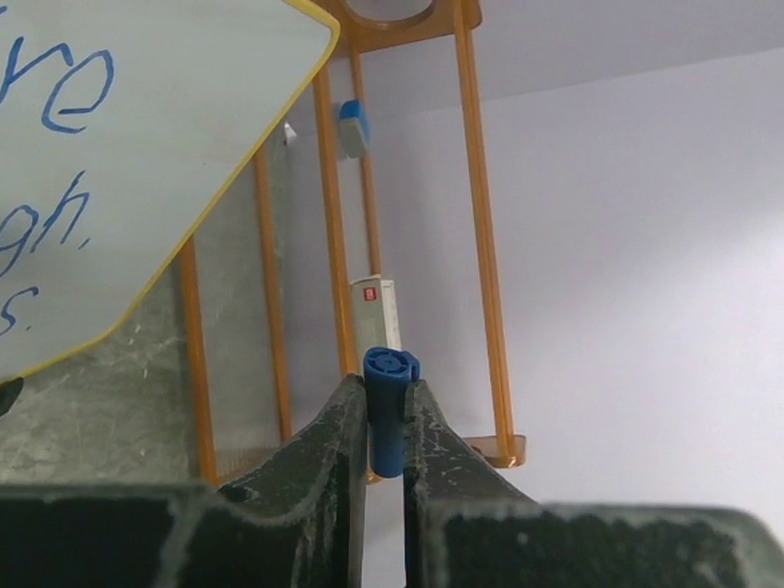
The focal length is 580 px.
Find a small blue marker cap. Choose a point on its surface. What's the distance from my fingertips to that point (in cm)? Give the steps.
Where the fingertips would meet: pixel (389, 392), depth ~ 14.9 cm
Small blue marker cap: pixel (389, 364), depth ~ 14.4 cm
Ahead = object depth - fingertip depth = 14.4 - 14.9 = -0.5 cm
Right of the fingertips ~ 0.0 cm
Down from the fingertips ~ -0.8 cm
Total distance = sqrt(ahead**2 + right**2 + down**2) = sqrt((-0.5)**2 + 0.0**2 + (-0.8)**2) = 0.9 cm
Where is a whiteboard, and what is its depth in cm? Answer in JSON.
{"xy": [63, 120], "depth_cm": 20.3}
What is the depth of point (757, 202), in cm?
73.0
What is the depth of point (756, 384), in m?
0.690
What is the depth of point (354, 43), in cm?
65.4
